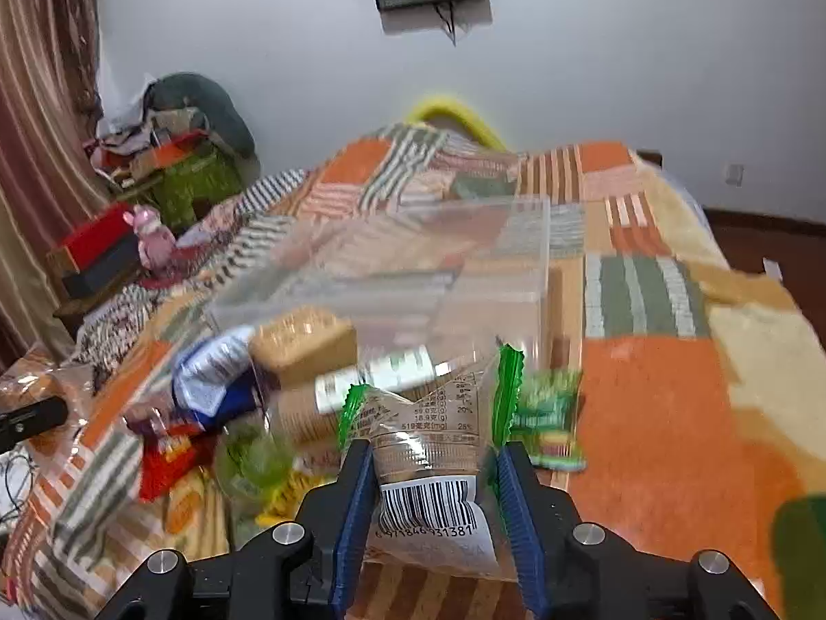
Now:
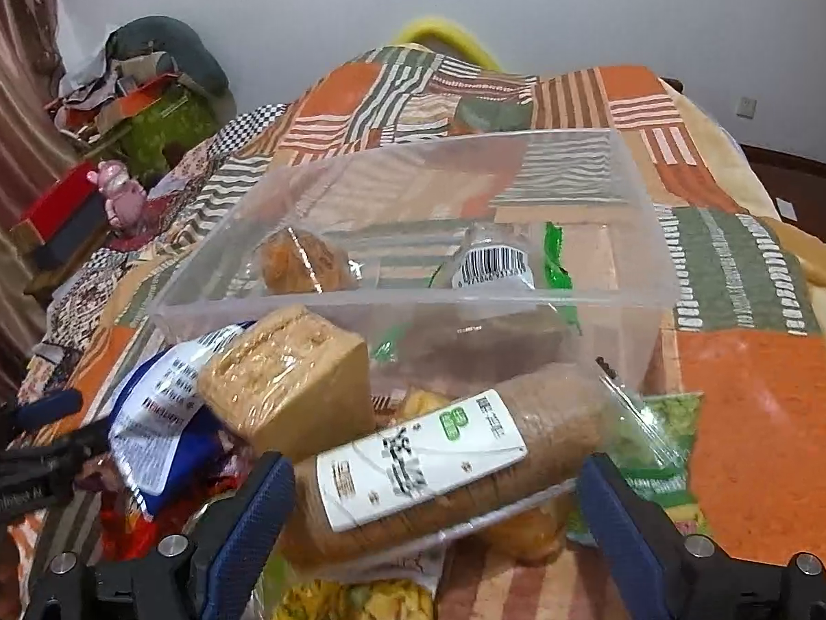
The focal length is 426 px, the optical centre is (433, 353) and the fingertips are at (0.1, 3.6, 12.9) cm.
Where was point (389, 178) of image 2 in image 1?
[391, 240]
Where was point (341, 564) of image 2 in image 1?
[322, 443]
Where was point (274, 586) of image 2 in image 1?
[280, 467]
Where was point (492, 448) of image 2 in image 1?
[415, 371]
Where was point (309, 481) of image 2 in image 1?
[310, 390]
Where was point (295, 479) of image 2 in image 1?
[304, 389]
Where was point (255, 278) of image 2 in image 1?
[285, 299]
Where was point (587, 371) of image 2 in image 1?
[488, 342]
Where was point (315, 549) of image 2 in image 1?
[308, 430]
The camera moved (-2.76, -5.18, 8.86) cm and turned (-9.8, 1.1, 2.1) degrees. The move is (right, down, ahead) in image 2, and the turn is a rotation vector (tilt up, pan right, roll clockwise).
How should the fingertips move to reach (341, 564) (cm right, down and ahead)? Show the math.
Match in image 1: (322, 443)
Lens distortion: too large to triangulate
Depth ~ 11.2 cm
Right of the camera ~ -2.7 cm
Down from the camera ~ 6.2 cm
Offset = (right, down, depth) - fingertips = (-2.7, 6.2, 11.2) - (0.1, 3.6, 12.9) = (-2.8, 2.6, -1.7) cm
Between the fingers? no
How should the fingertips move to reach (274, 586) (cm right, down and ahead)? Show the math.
Match in image 1: (280, 467)
Lens distortion: too large to triangulate
Depth ~ 14.0 cm
Right of the camera ~ -6.2 cm
Down from the camera ~ 9.1 cm
Offset = (right, down, depth) - fingertips = (-6.2, 9.1, 14.0) - (0.1, 3.6, 12.9) = (-6.3, 5.5, 1.1) cm
Between the fingers? no
